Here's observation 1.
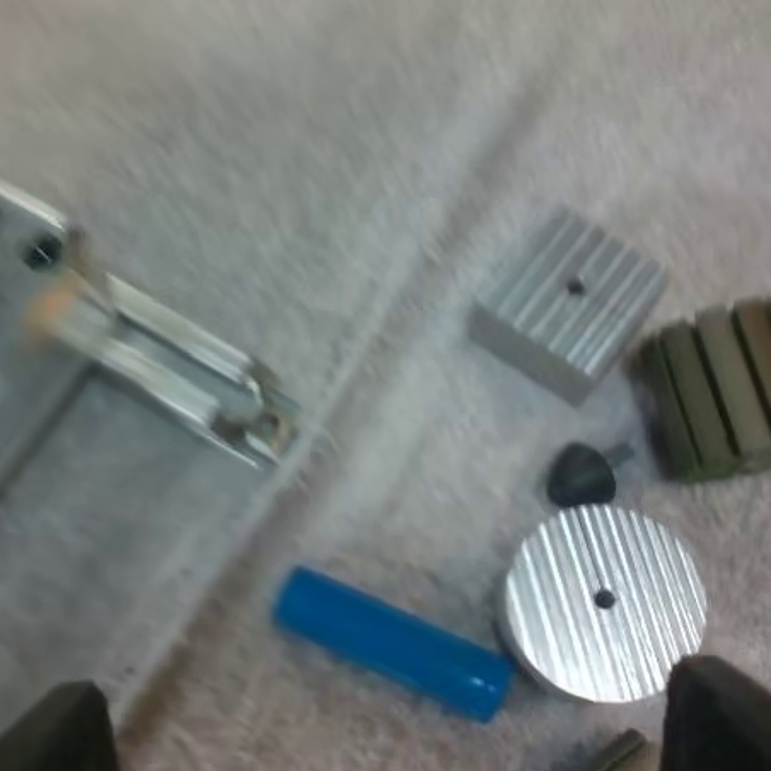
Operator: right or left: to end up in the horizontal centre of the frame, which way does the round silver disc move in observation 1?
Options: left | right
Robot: left
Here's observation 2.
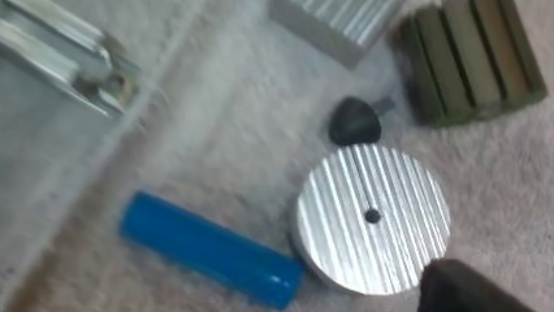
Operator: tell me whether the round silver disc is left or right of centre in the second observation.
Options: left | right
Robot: right
